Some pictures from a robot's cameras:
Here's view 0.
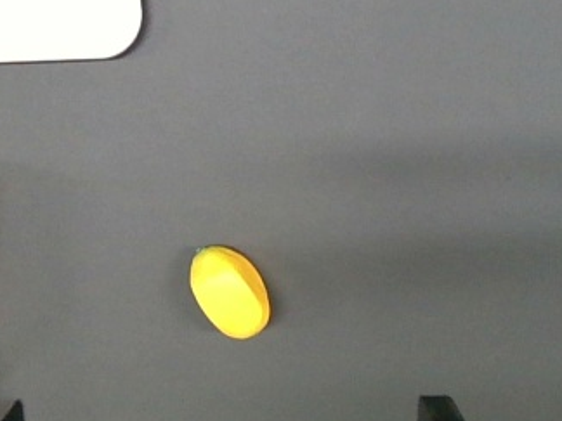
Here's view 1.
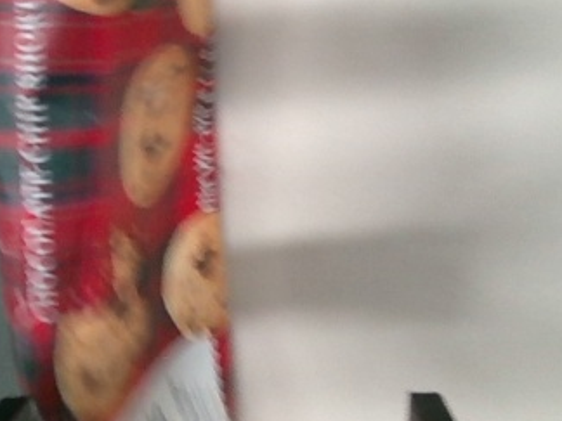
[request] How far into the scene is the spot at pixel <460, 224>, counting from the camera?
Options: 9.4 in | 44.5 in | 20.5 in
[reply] 9.4 in
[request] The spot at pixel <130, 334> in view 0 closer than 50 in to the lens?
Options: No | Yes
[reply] Yes
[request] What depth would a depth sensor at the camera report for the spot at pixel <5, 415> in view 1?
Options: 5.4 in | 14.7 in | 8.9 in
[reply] 5.4 in
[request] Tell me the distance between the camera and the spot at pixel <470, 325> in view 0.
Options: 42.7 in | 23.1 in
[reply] 23.1 in
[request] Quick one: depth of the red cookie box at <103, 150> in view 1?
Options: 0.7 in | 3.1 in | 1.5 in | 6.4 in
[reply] 6.4 in
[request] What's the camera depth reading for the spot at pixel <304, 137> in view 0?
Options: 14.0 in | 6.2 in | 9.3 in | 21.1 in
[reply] 21.1 in
